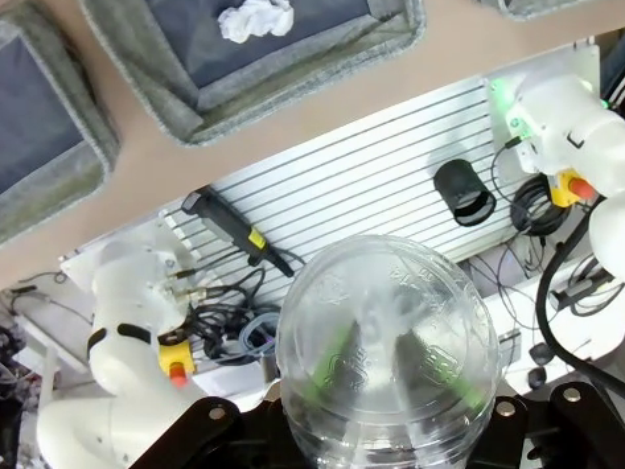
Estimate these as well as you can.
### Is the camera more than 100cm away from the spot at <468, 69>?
No.

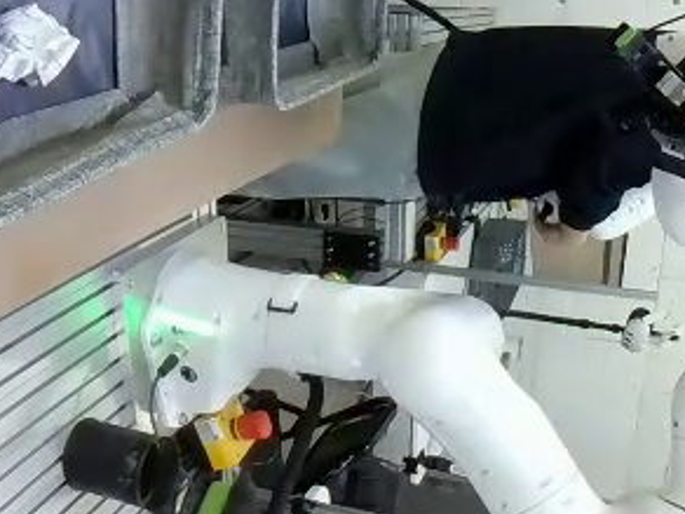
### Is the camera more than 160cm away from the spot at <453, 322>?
No.

